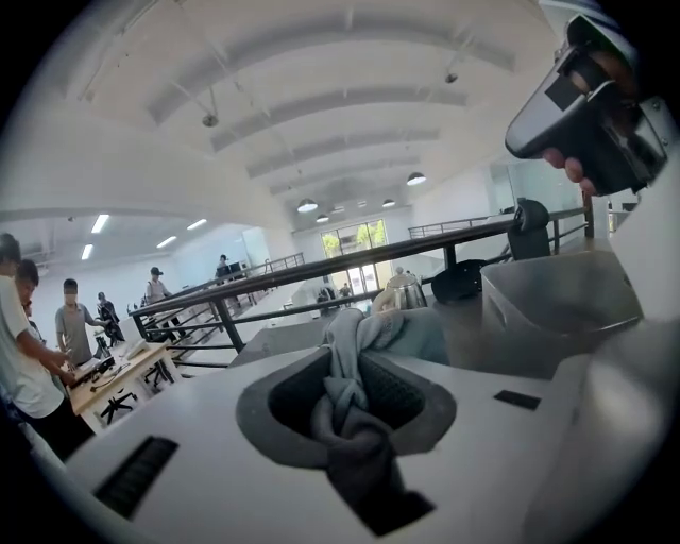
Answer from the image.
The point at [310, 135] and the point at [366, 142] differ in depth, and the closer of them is the point at [310, 135].
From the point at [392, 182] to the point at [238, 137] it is 560 cm.
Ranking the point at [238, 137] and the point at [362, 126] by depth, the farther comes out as the point at [362, 126].
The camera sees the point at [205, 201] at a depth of 227 cm.
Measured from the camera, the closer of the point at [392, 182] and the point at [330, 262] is the point at [330, 262].
